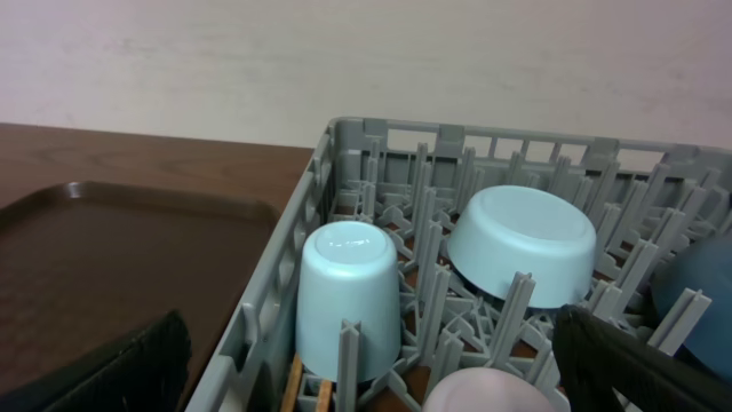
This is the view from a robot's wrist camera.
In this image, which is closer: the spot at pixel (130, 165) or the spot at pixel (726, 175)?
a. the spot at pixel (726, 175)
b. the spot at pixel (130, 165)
a. the spot at pixel (726, 175)

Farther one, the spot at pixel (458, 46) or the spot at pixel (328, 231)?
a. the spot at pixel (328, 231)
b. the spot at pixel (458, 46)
b. the spot at pixel (458, 46)

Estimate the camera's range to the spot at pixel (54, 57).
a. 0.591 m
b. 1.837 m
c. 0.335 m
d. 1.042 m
a. 0.591 m

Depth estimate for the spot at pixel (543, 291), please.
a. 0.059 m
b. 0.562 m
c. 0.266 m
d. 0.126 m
c. 0.266 m

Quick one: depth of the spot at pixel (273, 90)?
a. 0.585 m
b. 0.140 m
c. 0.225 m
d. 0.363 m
a. 0.585 m

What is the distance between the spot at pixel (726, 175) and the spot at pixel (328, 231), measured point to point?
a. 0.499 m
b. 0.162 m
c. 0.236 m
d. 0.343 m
a. 0.499 m

